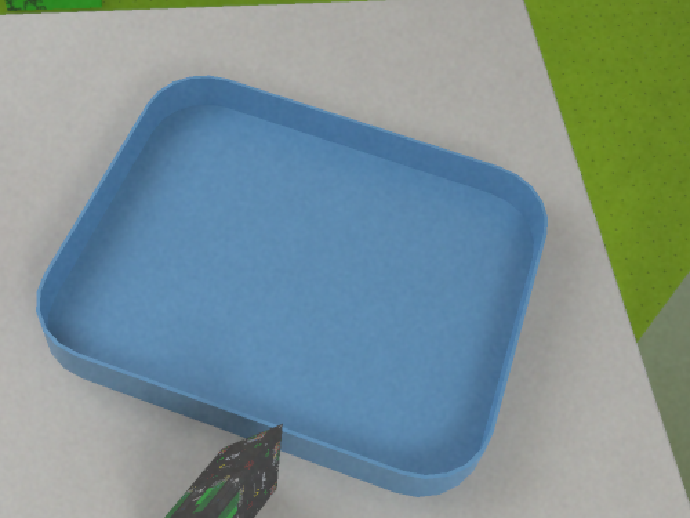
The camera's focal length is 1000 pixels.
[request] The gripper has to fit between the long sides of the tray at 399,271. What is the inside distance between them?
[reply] approx. 0.20 m
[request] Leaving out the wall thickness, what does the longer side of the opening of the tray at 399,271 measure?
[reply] approx. 0.25 m
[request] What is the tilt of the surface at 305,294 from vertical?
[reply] approx. 90 deg
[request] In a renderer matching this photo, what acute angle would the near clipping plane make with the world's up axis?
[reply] approx. 58 deg
